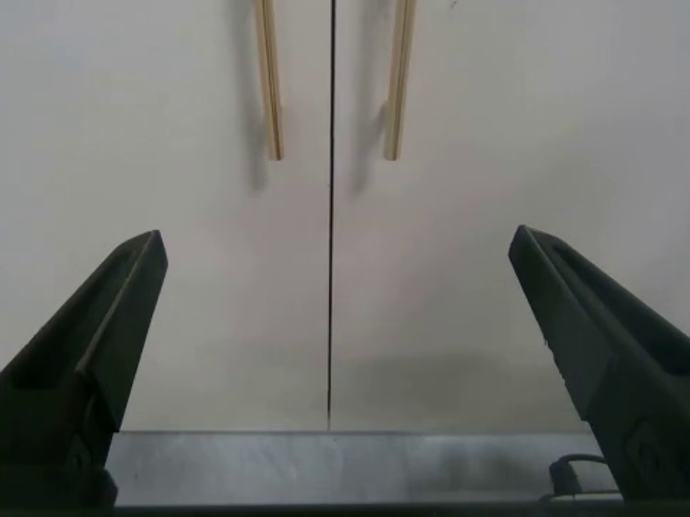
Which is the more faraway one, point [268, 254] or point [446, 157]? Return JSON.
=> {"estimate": "point [268, 254]"}
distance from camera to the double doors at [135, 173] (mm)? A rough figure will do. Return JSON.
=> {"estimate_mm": 313}
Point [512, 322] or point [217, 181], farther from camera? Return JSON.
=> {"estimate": "point [512, 322]"}
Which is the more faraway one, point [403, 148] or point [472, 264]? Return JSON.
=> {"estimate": "point [472, 264]"}
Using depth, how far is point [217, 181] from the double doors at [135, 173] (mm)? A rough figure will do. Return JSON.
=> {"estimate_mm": 57}
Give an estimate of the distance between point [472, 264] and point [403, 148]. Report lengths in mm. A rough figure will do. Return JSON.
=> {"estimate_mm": 136}
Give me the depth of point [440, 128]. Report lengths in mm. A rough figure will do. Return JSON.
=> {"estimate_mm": 311}
